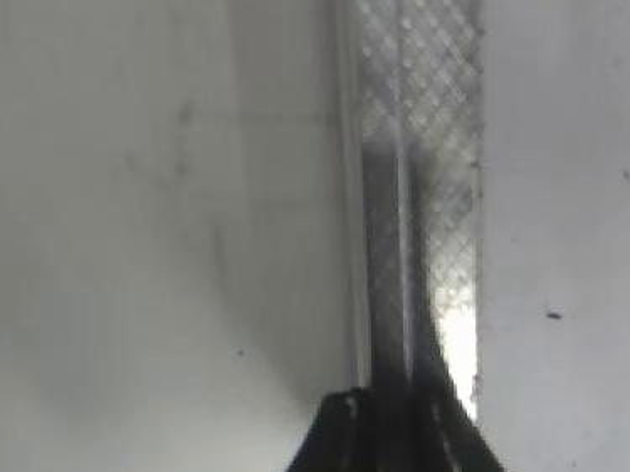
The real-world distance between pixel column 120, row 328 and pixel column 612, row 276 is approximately 3in.
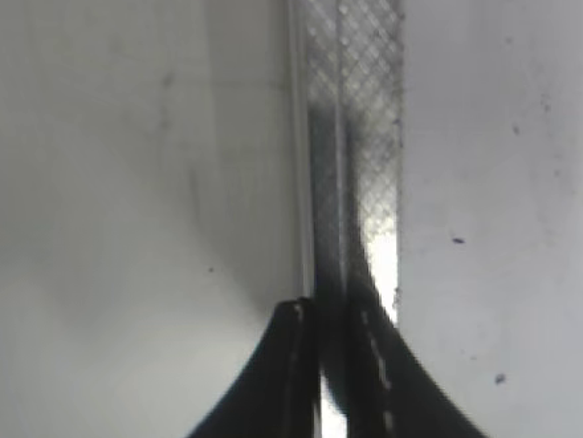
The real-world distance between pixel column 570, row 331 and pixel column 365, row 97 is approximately 3in.
